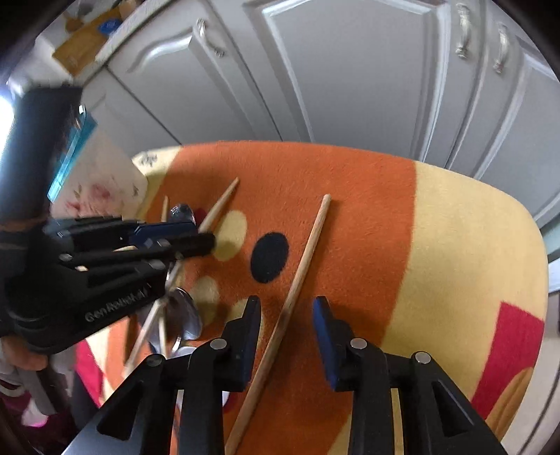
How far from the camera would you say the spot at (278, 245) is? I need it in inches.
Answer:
5.9 inches
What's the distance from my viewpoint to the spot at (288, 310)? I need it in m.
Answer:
0.133 metres
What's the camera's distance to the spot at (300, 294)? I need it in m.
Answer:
0.134 metres
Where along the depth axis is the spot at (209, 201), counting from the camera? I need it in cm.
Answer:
18.5 centimetres
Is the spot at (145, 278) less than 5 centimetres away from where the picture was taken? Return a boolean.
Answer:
false
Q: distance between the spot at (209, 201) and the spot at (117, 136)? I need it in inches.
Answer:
25.0 inches
